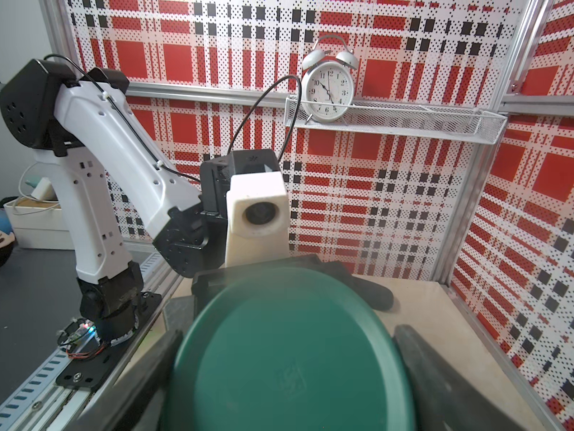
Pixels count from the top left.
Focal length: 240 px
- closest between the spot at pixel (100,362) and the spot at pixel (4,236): The spot at pixel (100,362)
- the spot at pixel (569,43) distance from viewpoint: 0.436 metres
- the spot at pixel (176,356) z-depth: 0.086 metres
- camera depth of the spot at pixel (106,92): 0.291 metres
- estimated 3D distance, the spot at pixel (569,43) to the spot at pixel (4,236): 1.302 metres
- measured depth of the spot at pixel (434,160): 0.628 metres
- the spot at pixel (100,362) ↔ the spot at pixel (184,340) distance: 0.482 metres
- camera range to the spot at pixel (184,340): 0.082 metres
